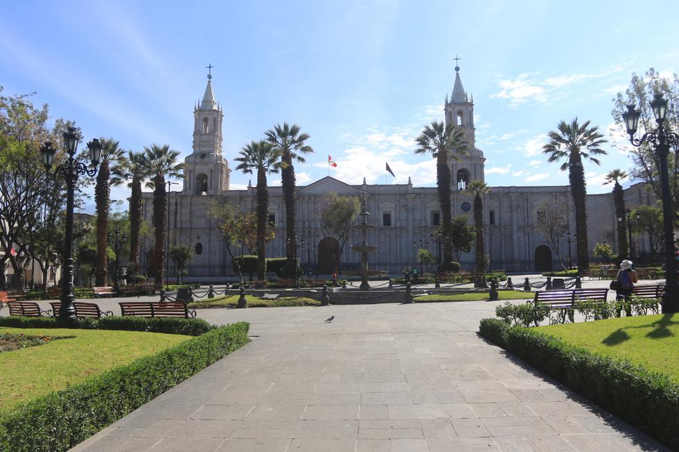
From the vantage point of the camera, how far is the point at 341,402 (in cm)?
589

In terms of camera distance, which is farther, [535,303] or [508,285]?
[508,285]

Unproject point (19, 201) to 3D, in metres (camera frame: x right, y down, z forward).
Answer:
(-17.82, -1.35, 27.75)

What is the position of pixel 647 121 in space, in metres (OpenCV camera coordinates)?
(14.66, -4.98, 23.70)

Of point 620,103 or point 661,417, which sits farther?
point 620,103

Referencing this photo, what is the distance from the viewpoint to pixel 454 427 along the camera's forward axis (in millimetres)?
4938

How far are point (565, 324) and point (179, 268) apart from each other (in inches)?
1650

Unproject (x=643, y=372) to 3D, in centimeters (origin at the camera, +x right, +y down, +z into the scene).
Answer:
(300, 145, 491)

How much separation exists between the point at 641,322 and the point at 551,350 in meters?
2.69

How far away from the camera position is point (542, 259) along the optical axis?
5541 cm

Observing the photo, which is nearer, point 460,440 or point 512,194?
point 460,440

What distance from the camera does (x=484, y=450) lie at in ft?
14.2

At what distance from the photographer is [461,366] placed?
25.4 ft

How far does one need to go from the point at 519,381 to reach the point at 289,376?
10.6 feet

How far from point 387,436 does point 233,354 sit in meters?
5.16

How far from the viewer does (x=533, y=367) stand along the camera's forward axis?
761cm

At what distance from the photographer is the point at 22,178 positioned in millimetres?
27531

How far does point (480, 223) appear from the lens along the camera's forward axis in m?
37.2

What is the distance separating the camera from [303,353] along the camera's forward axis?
9.12 m

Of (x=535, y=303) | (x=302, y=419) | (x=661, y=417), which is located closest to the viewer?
(x=661, y=417)

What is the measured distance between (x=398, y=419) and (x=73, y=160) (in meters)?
11.5

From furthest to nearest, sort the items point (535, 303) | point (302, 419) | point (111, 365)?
point (535, 303), point (111, 365), point (302, 419)

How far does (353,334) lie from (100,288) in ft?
73.9
